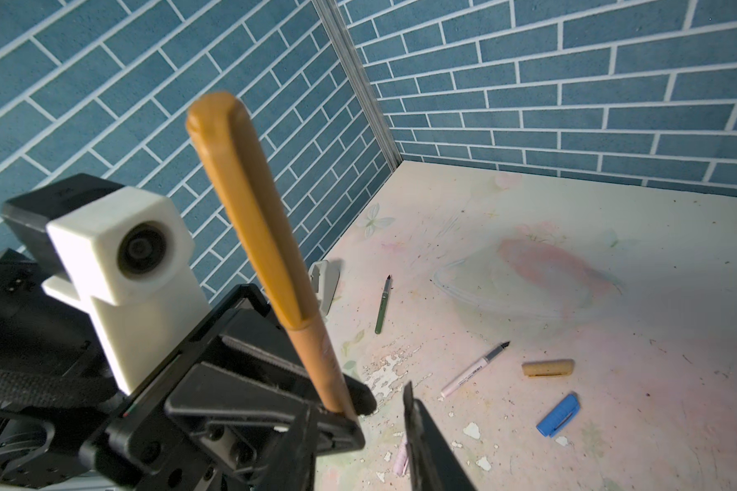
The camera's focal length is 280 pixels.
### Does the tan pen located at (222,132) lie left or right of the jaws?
left

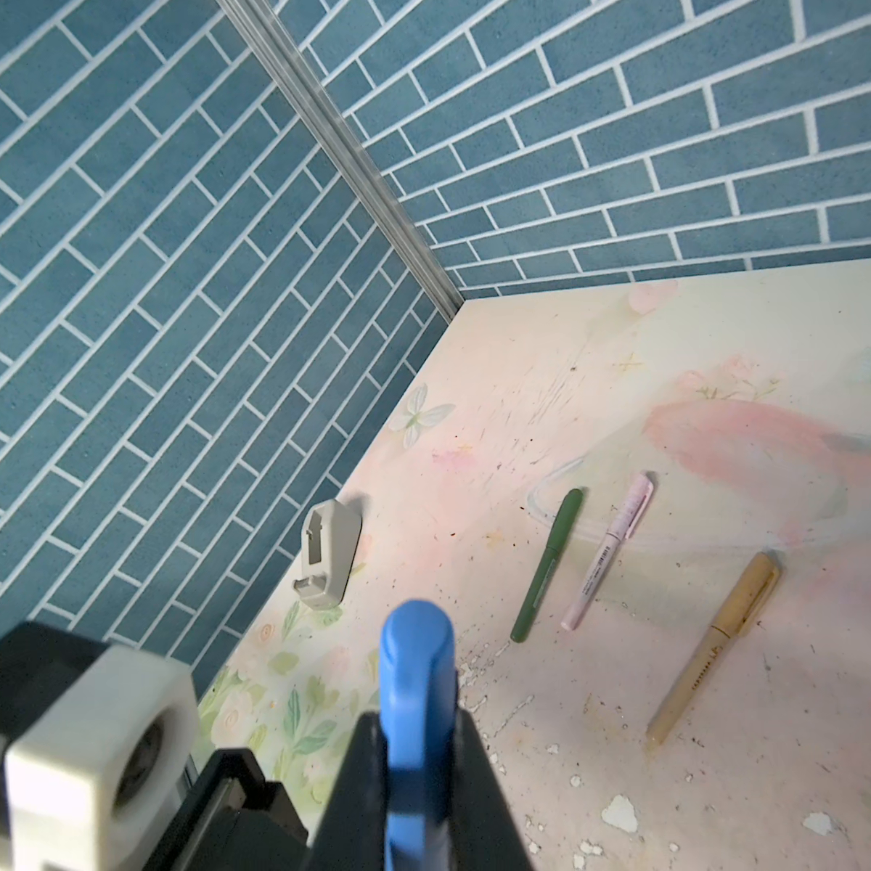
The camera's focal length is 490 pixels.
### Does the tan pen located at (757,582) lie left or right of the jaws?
right

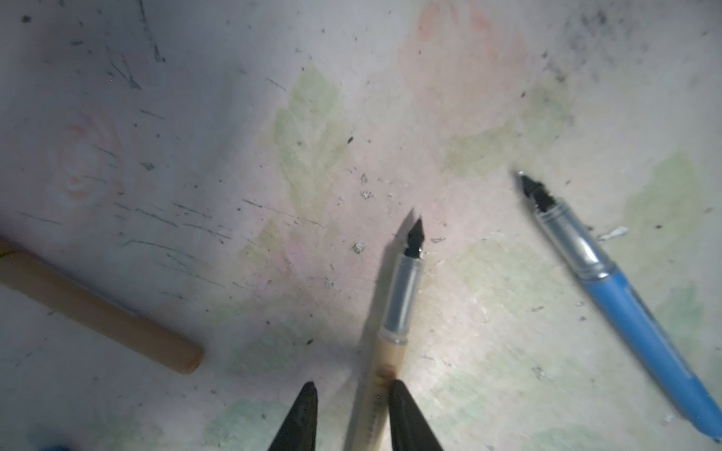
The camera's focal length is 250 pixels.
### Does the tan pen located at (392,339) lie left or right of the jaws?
right

